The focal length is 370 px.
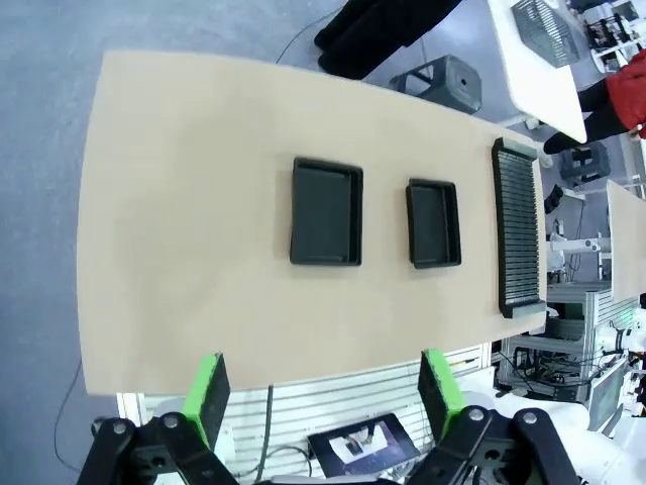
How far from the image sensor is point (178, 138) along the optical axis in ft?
1.827

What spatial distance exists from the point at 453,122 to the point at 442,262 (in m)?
0.356

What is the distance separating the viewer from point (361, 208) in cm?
67.7

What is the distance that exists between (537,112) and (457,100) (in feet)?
1.744

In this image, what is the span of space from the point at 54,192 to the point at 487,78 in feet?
9.016

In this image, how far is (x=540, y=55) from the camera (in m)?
1.127

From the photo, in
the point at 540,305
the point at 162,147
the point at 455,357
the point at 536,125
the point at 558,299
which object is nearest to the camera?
the point at 162,147

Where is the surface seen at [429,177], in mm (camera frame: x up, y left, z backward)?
(158, -239, -788)

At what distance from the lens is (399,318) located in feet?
2.413

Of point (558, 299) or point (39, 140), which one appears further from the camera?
point (558, 299)

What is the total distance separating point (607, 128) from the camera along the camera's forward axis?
6.051 feet

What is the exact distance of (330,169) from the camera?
66.2 centimetres

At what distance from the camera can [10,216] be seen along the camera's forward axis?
3.438 ft

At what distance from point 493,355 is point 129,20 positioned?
104.56 inches

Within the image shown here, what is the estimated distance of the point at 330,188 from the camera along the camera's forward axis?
0.675 meters

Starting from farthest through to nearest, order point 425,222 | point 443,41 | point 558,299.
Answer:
point 443,41
point 558,299
point 425,222

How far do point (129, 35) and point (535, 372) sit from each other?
2825 millimetres

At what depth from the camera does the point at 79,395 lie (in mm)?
1143

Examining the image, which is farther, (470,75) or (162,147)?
(470,75)

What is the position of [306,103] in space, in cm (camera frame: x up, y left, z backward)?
(27.7, 3.3, -66.3)

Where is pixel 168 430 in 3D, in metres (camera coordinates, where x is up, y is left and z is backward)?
(-0.054, 0.046, -0.092)

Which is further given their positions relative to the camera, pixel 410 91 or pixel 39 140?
pixel 410 91

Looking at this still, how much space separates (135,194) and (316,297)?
36.1 cm
